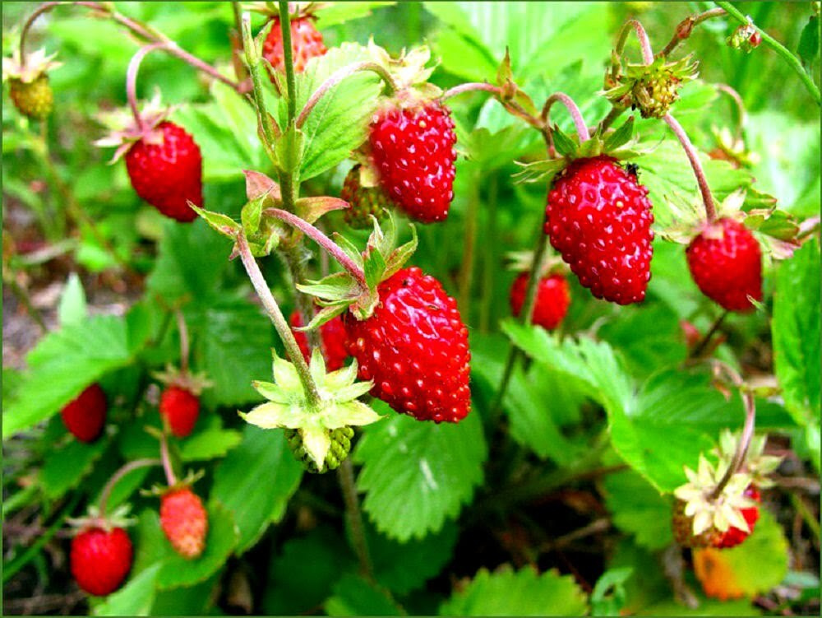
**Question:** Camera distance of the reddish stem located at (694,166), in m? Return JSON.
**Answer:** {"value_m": 0.125}

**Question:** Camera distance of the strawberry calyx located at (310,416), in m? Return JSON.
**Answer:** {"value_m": 0.111}

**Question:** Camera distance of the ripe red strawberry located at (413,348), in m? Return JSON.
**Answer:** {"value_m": 0.113}

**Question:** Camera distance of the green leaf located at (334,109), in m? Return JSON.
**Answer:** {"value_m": 0.121}

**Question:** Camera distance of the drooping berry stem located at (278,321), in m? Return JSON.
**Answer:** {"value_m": 0.107}

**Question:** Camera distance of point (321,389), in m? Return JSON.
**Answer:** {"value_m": 0.112}

